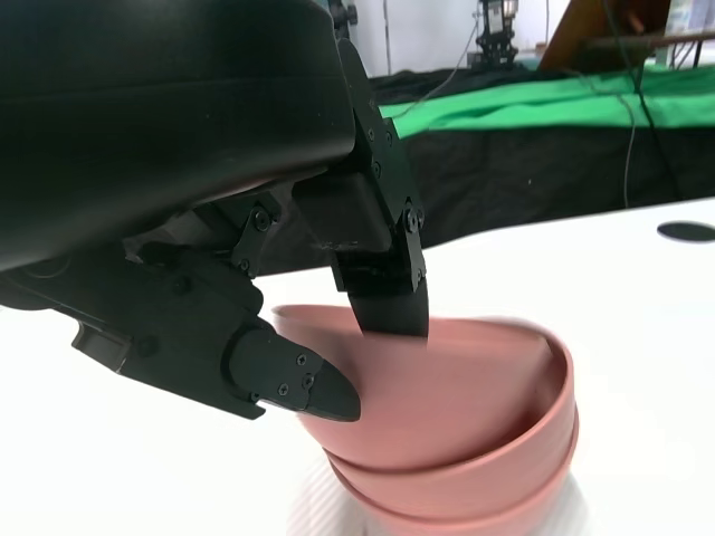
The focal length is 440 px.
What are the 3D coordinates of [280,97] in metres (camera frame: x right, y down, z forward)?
(-0.014, -0.029, 0.075)

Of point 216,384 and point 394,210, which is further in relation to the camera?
point 394,210

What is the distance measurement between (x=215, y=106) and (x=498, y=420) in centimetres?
13.4

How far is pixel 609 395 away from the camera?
0.286m

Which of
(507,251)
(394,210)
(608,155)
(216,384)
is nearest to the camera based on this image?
(216,384)

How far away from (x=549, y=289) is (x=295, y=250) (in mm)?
459

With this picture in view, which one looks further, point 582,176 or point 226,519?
point 582,176

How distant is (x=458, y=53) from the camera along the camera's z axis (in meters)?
1.794

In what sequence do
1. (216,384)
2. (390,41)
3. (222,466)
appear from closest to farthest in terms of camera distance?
(216,384) → (222,466) → (390,41)

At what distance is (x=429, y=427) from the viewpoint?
5.76 inches

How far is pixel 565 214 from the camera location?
0.754 meters

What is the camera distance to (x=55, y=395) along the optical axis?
340 mm

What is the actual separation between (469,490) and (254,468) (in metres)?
0.154

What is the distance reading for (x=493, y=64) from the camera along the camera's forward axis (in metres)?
1.158

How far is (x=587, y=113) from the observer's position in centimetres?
71.5

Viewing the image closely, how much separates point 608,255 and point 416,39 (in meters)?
1.604

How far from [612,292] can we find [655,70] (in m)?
0.718

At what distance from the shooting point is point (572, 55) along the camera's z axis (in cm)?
96.7

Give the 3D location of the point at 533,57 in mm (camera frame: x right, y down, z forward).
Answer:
(483, -599, 1248)

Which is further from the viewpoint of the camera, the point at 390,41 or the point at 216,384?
the point at 390,41

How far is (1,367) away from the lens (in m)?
0.364

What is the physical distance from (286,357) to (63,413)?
305 millimetres

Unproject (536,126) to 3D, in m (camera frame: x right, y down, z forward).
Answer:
(0.280, -0.229, 0.713)
